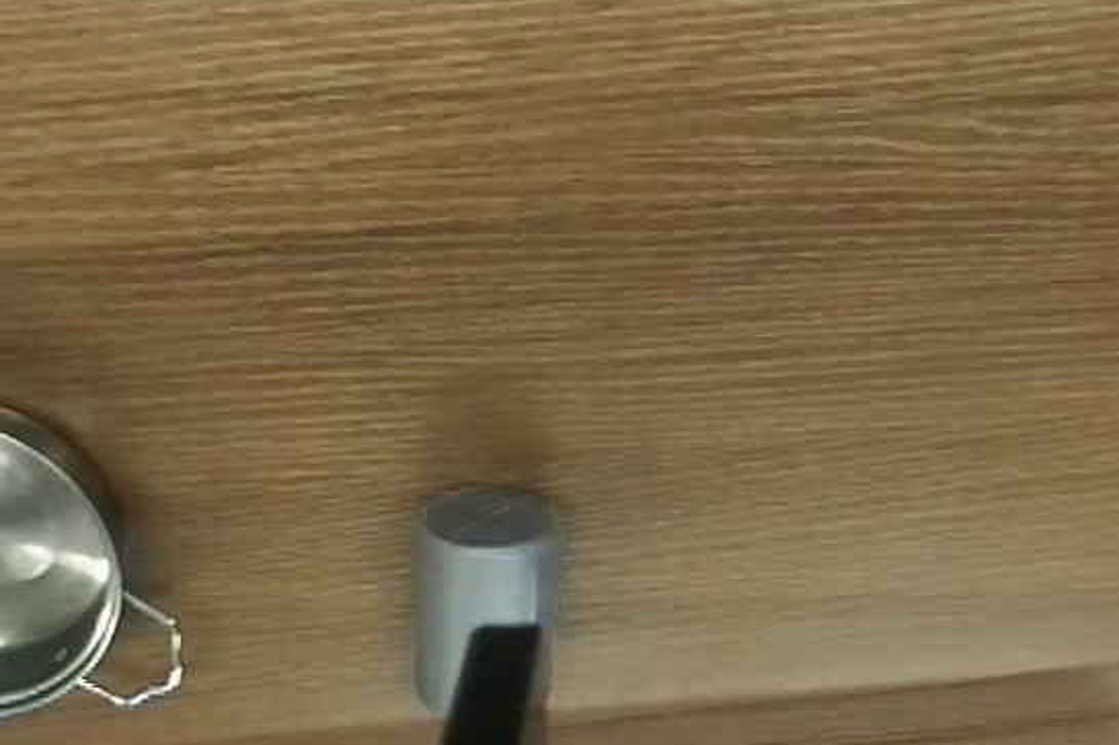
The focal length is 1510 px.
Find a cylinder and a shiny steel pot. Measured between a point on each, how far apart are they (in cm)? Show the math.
Cylinder: pixel (485, 530), depth ≈ 44.4 cm
Shiny steel pot: pixel (9, 643), depth ≈ 46.4 cm
Difference in the image plane ≈ 15.4 cm
Depth difference = 46.4 − 44.4 = 2.0 cm
Straight-line distance = √(difference in the image plane² + depth difference²) = √(15.4² + 2.0²) = 15.5 cm
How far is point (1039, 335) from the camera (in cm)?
46.0
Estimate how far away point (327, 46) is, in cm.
40.2
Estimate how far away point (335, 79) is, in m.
0.406
